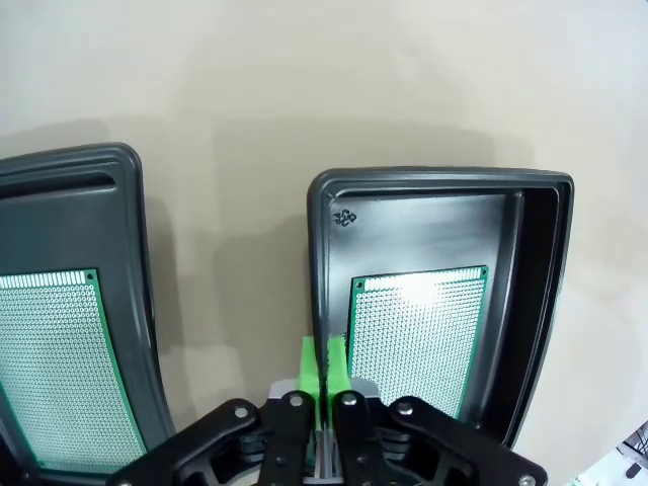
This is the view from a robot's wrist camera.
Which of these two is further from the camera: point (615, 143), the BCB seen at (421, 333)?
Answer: The farther one is point (615, 143).
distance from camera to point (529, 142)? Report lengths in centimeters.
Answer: 18.6 cm, roughly.
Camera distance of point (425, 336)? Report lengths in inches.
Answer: About 7.0 in.
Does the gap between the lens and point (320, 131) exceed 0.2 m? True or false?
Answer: False.
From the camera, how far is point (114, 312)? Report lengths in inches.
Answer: Estimated at 5.5 in.
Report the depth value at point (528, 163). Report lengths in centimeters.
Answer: It's roughly 18.9 cm from the lens.
